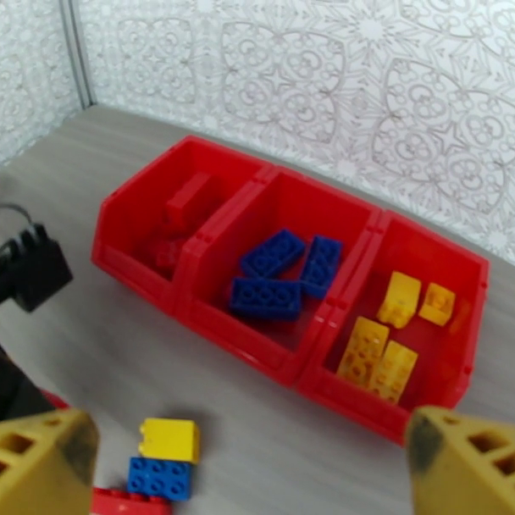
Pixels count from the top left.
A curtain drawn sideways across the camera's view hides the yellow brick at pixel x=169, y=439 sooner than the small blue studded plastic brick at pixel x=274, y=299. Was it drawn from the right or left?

left

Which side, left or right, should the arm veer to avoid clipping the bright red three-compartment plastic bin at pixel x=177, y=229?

right

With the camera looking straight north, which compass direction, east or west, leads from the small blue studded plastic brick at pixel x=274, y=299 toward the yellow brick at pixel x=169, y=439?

west

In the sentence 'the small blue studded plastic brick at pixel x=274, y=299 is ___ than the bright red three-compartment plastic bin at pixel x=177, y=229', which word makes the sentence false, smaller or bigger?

bigger

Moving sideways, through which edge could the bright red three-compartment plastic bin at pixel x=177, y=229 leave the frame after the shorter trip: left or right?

left

